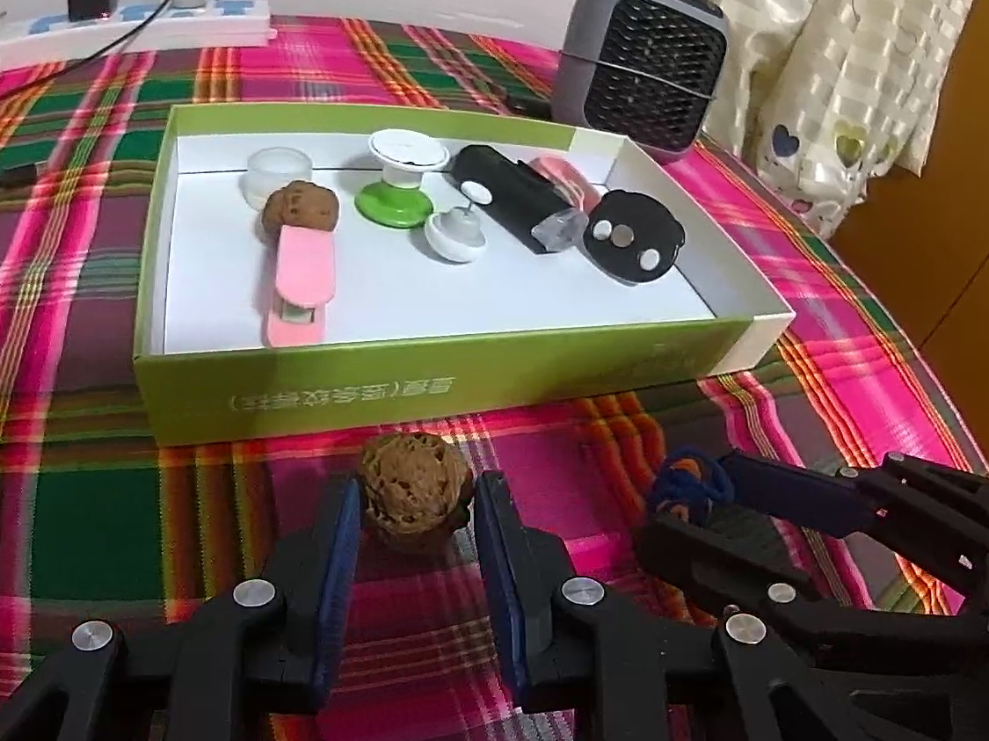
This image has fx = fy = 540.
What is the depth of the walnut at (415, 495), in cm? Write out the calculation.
Real size: about 2.8 cm
Edge pixels: (415, 432), (415, 553)
Apparent size = 553 - 432 = 121 px
Distance from the camera = focal length * real size / apparent size = 540 * 2.8 / 121 = 12.5 cm
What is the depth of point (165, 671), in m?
0.063
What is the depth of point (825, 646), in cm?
7.5
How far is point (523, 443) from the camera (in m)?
0.161
